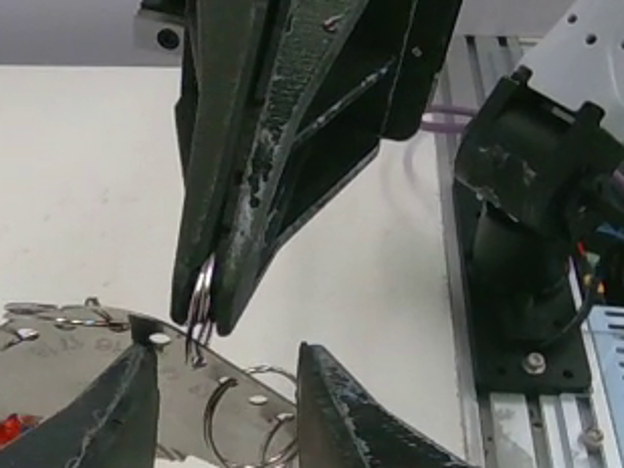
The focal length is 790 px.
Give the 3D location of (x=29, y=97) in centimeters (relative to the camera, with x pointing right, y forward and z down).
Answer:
(-26.0, 70.8, -12.5)

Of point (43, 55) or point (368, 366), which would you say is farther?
point (43, 55)

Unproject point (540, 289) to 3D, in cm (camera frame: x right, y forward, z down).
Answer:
(14.8, 53.5, 3.7)

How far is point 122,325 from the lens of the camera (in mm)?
163

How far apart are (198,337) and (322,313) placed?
1.277ft

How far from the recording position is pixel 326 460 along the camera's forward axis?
9.9 cm

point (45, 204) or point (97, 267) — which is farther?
point (45, 204)

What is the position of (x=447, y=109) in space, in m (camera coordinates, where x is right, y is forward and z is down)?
(0.112, 0.689, -0.104)

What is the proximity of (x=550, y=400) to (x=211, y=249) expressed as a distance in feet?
1.326

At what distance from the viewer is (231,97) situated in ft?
0.477

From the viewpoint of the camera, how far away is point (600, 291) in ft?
1.867

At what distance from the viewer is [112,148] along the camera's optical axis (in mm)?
658

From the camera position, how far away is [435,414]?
487 mm

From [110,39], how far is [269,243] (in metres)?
0.686

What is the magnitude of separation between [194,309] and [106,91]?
24.05 inches

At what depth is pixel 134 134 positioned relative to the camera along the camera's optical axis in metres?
0.672

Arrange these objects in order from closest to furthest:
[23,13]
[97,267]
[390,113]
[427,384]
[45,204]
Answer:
[390,113]
[427,384]
[97,267]
[45,204]
[23,13]

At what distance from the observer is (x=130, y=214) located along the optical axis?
0.601 metres

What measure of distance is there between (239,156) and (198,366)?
4.5 cm

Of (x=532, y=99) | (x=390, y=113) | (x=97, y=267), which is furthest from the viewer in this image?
(x=97, y=267)

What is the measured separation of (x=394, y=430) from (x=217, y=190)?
6.1 cm

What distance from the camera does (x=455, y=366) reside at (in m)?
0.513
